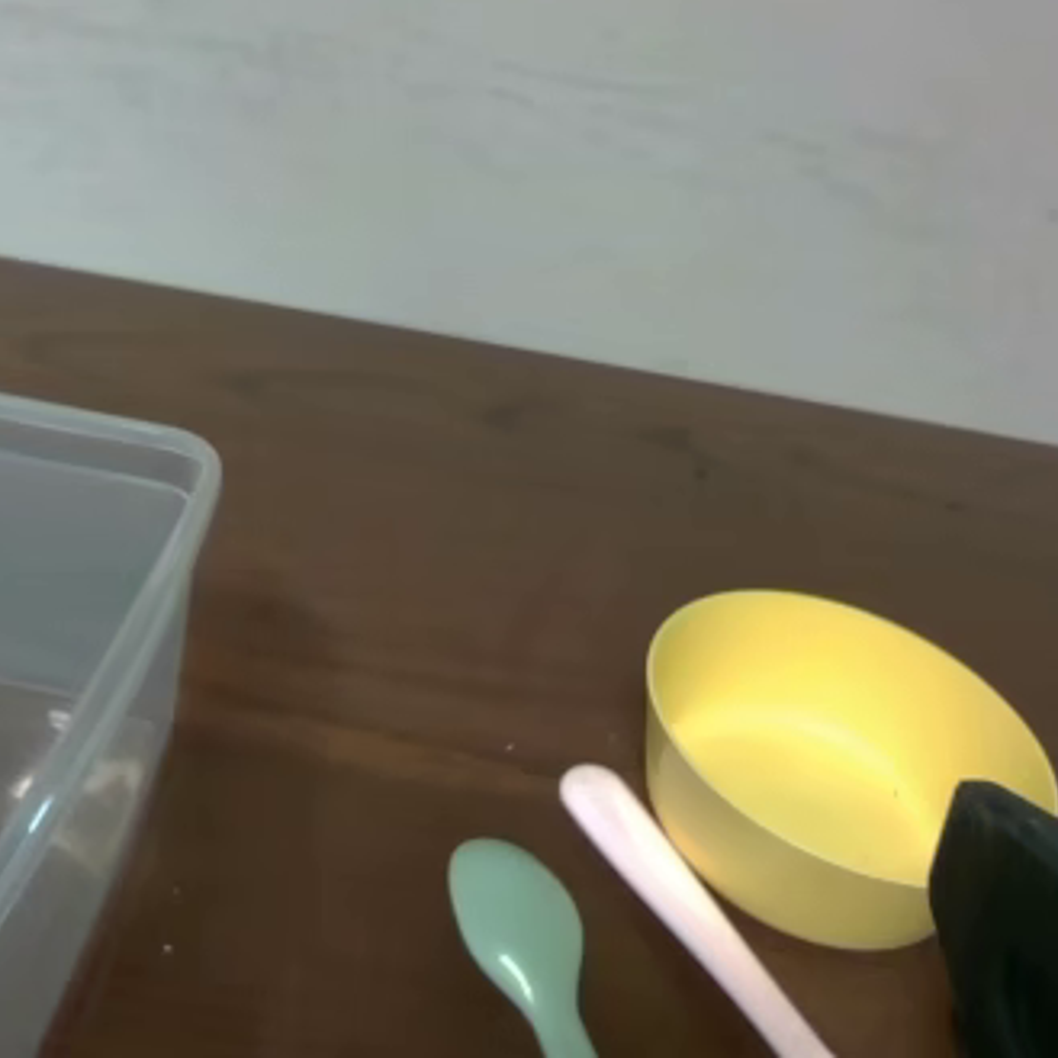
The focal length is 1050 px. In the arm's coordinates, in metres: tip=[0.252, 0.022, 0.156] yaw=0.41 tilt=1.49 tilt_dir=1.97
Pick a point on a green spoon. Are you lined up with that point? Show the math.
Green spoon: pixel (525, 937)
Where the gripper would land, going straight down: below the picture
Gap right in the picture ≈ 0.042 m
Gap up in the picture ≈ 0.115 m
Picture right, in the arm's axes = (cos(yaw), sin(yaw)) = (cos(0.41), sin(0.41)) = (0.917, 0.399)
Picture up, in the arm's axes = (-sin(yaw), cos(yaw)) = (-0.399, 0.917)
Move = gap right · picture right + gap up · picture up = 0.042 · (0.917, 0.399) + 0.115 · (-0.399, 0.917) = (-0.007, 0.122) m
Goal = tip + move = (0.252, 0.022) + (-0.007, 0.122) = (0.245, 0.144) m
Distance to move = √((-0.007)² + 0.122²) = 0.122 m
Lined up (within 0.02 m)? 0.122 ≥ 0.02, so no
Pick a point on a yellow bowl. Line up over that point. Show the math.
Yellow bowl: pixel (840, 766)
Where the gripper would land, going straight down: below the picture
Gap right in the picture ≈ 0.156 m
Gap up in the picture ≈ 0.192 m
Picture right, in the arm's axes = (cos(yaw), sin(yaw)) = (cos(0.41), sin(0.41)) = (0.917, 0.399)
Picture up, in the arm's axes = (-sin(yaw), cos(yaw)) = (-0.399, 0.917)
Move = gap right · picture right + gap up · picture up = 0.156 · (0.917, 0.399) + 0.192 · (-0.399, 0.917) = (0.066, 0.238) m
Goal = tip + move = (0.252, 0.022) + (0.066, 0.238) = (0.318, 0.260) m
Distance to move = √(0.066² + 0.238²) = 0.247 m
Lined up before moving (within 0.02 m)? 0.247 ≥ 0.02, so no
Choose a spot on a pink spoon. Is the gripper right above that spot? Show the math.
Pink spoon: pixel (693, 905)
Where the gripper would land, going straight down: below the picture
Gap right in the picture ≈ 0.090 m
Gap up in the picture ≈ 0.127 m
Picture right, in the arm's axes = (cos(yaw), sin(yaw)) = (cos(0.41), sin(0.41)) = (0.917, 0.399)
Picture up, in the arm's axes = (-sin(yaw), cos(yaw)) = (-0.399, 0.917)
Move = gap right · picture right + gap up · picture up = 0.090 · (0.917, 0.399) + 0.127 · (-0.399, 0.917) = (0.032, 0.152) m
Goal = tip + move = (0.252, 0.022) + (0.032, 0.152) = (0.284, 0.174) m
Distance to move = √(0.032² + 0.152²) = 0.155 m
Lined up (within 0.02 m)? 0.155 ≥ 0.02, so no
